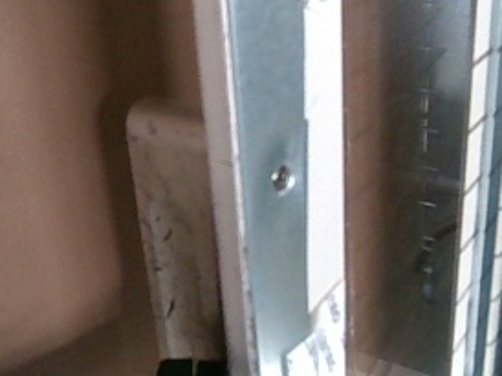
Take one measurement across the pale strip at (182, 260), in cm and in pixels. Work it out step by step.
True span ≈ 5.4 cm
Opposite edges: (160, 101), (196, 360)
Span in pixels = √((196 − 160)² + (360 − 101)²) = 261 px
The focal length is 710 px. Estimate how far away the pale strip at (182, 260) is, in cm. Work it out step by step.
Depth = focal length × true span ÷ span in pixels = 710 × 5.4 ÷ 261 = 14.7 cm
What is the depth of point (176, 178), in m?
0.131
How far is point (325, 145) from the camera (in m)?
0.130
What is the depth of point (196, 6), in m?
0.103
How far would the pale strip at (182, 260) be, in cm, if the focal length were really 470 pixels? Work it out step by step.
Depth = focal length × true span ÷ span in pixels = 470 × 5.4 ÷ 261 = 9.7 cm
